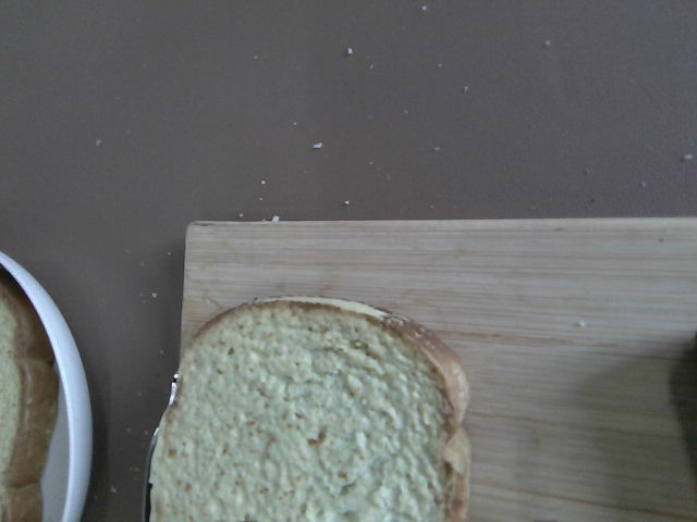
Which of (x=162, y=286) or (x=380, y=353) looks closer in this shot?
(x=380, y=353)

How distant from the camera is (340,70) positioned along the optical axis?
210 mm

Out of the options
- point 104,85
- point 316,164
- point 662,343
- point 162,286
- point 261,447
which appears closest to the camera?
point 662,343

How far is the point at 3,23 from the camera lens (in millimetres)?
285

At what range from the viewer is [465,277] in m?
0.170

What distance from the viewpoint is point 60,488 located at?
0.237m

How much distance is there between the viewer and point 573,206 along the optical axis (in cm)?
17.6

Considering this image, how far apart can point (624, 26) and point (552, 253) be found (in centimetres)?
8.6

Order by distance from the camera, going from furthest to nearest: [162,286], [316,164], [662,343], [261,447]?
[162,286], [316,164], [261,447], [662,343]

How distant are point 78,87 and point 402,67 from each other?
0.173 metres

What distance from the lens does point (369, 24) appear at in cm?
20.7

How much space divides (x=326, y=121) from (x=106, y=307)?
0.140 metres

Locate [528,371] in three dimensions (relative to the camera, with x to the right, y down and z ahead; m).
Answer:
(0.057, 0.036, 0.162)

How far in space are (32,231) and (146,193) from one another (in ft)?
0.252

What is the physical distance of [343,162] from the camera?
20.7cm

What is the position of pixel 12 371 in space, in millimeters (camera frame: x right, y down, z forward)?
(-157, 52, 234)

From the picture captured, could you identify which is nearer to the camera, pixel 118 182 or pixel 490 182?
pixel 490 182

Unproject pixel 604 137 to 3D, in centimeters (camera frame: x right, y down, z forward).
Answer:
(8.8, -4.2, 17.4)

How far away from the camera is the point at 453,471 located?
15.2 cm

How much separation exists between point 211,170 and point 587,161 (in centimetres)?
15.5

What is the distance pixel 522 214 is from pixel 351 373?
84mm

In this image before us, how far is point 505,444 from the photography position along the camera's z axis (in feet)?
0.533

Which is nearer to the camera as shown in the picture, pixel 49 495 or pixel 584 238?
pixel 584 238
